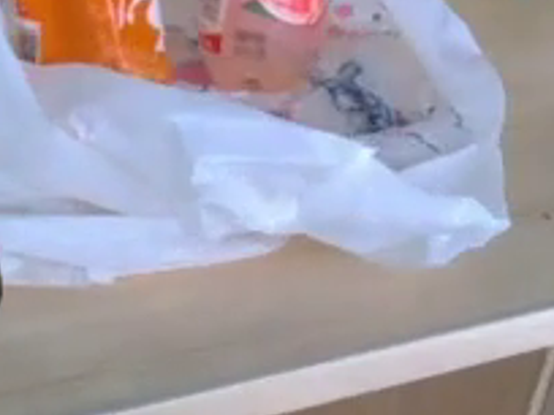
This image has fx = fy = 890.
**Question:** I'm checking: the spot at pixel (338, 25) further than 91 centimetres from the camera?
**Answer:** No.

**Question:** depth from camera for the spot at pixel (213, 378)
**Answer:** Approx. 28.4 centimetres.

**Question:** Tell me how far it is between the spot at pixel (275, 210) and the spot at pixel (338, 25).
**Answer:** Approx. 23.6 centimetres.

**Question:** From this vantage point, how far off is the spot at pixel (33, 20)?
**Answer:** Approx. 38.1 centimetres.

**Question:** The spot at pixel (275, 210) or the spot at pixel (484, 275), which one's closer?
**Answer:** The spot at pixel (275, 210).

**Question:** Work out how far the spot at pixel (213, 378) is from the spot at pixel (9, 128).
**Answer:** Approx. 11.7 centimetres.

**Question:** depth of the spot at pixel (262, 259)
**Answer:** Approx. 34.3 centimetres.

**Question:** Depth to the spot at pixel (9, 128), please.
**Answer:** Approx. 32.3 centimetres.

